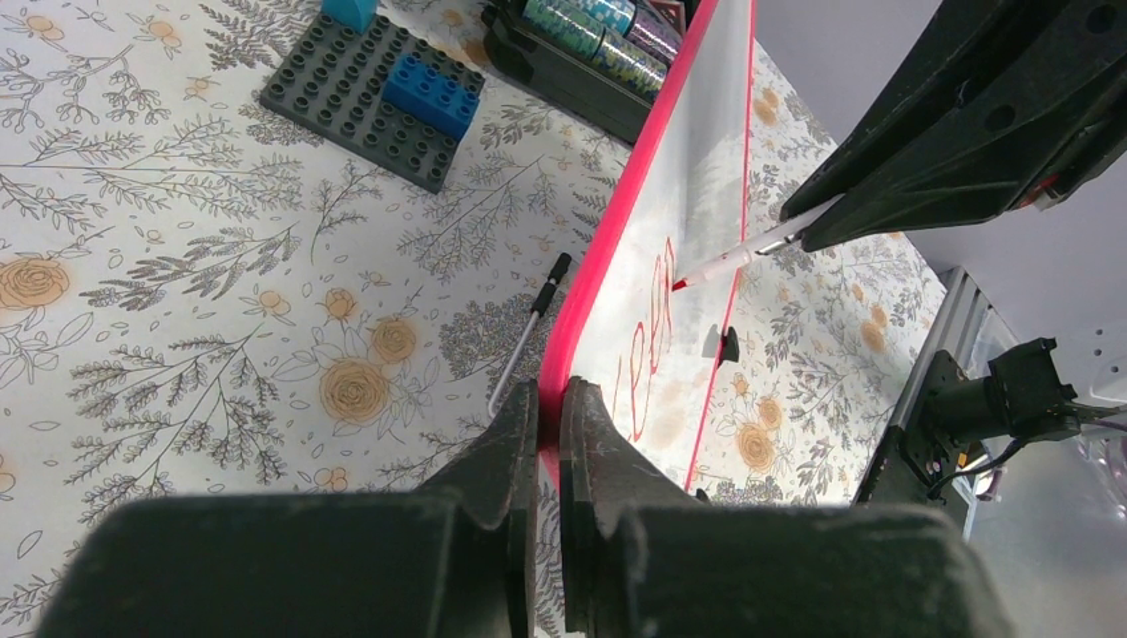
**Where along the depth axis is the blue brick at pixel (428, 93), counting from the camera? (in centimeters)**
41 cm.

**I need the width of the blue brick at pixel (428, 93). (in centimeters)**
4 cm.

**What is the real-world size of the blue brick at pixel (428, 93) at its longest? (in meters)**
0.06 m.

